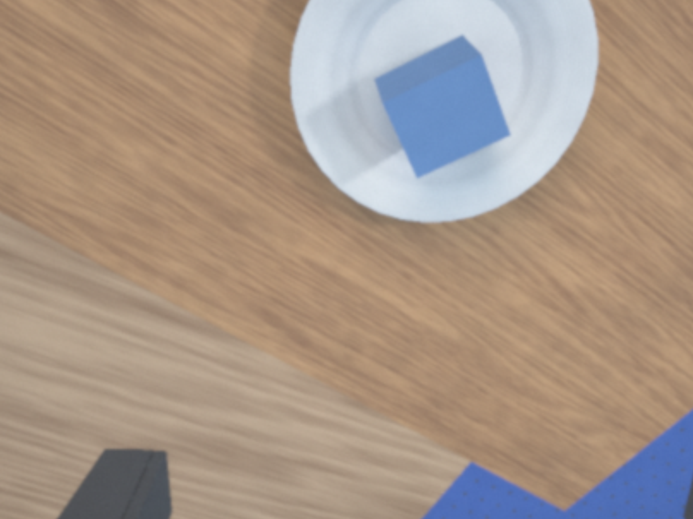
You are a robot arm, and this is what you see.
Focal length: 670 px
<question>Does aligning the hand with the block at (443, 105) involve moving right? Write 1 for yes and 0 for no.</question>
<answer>1</answer>
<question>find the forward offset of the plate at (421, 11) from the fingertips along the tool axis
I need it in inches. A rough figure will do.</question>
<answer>9 in</answer>
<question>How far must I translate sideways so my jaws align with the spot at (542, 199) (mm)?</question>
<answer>right: 89 mm</answer>
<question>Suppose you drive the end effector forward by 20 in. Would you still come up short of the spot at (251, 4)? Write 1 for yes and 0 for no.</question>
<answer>0</answer>
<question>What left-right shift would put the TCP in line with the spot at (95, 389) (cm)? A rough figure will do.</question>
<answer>left: 17 cm</answer>
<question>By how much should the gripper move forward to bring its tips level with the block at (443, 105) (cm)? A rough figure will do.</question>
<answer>19 cm</answer>
